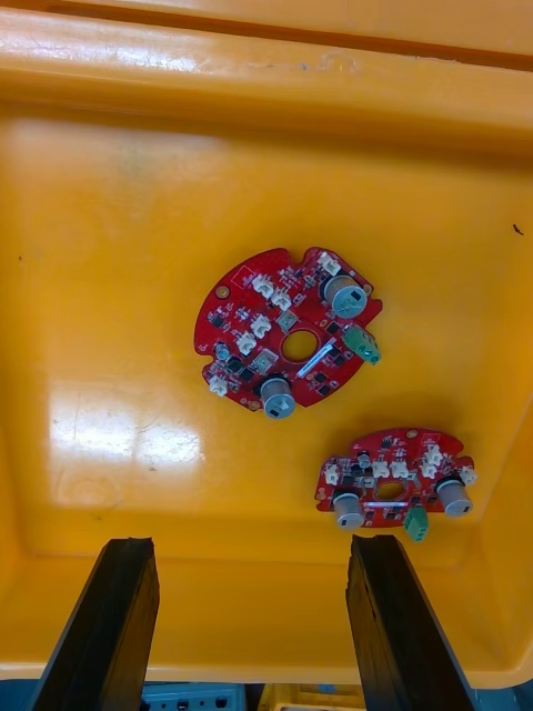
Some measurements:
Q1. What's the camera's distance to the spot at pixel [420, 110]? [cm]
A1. I'd say 13.0 cm.

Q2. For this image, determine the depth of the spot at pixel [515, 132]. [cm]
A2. Roughly 13.6 cm.

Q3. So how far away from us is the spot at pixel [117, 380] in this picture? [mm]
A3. Roughly 235 mm from the viewpoint.

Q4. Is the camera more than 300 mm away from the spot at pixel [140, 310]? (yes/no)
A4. No

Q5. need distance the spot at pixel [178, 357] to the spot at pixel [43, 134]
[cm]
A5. Somewhere around 11.8 cm.

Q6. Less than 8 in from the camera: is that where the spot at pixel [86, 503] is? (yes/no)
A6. No

